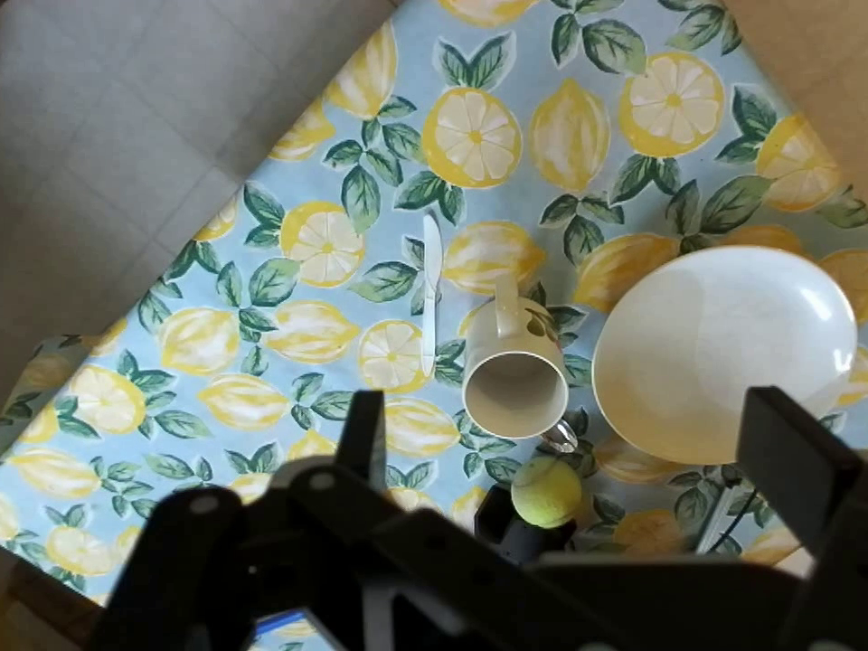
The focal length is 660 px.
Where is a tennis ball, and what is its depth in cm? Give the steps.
Location: (543, 486)
Opposite edges: (514, 476), (577, 508)
Size in the image = sqrt((577 - 514)^2 + (508 - 476)^2) = 71 px
Actual size ≈ 6.4 cm
Depth = focal length * actual size / size in the image = 660 * 6.4 / 71 = 59.5 cm
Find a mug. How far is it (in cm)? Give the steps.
Location: (515, 387)
Opposite edges: (514, 279), (514, 438)
Size in the image = 438 - 279 = 159 px
Actual size ≈ 12.8 cm
Depth = focal length * actual size / size in the image = 660 * 12.8 / 159 = 53.1 cm
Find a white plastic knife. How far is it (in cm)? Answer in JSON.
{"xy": [431, 236], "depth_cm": 55.5}
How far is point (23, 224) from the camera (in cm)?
138.1
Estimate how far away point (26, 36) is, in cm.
120.9
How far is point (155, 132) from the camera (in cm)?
127.4
